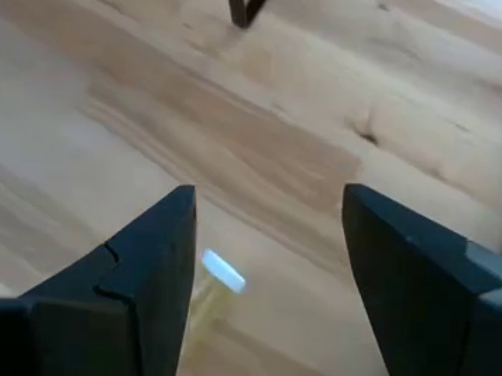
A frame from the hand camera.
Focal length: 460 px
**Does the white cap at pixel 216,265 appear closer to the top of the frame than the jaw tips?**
no

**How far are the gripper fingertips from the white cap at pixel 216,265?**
0.156 m

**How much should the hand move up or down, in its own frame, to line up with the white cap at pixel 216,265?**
down 0.106 m

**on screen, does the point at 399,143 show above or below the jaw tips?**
above

